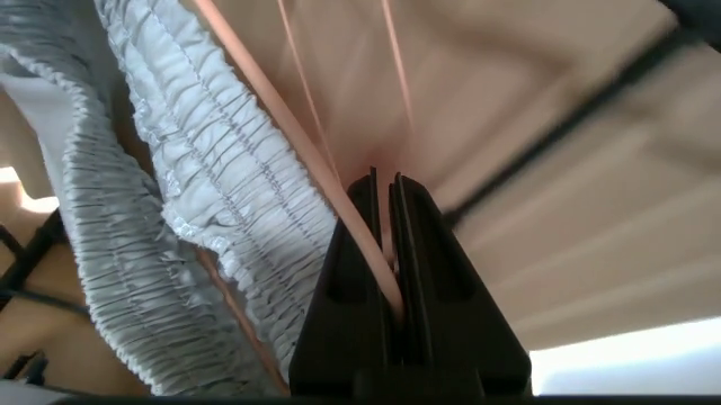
Input: Can you tell how far the spot at pixel column 46, row 261 is from the camera?
A) 18.9cm
B) 8.7cm
C) 88.9cm
D) 41.0cm
Output: C
Input: If I'm looking through this camera, how far away is the spot at pixel column 54, row 335?
A) 84.0cm
B) 138.7cm
C) 229.0cm
D) 378.2cm
Output: A
Input: What depth would a depth sensor at the camera report for the spot at pixel column 47, row 268?
A) 56.9cm
B) 137.6cm
C) 88.5cm
D) 36.6cm
Output: C
Input: What's the camera's distance to the spot at pixel column 28, row 358?
A) 81.0cm
B) 145.5cm
Output: A
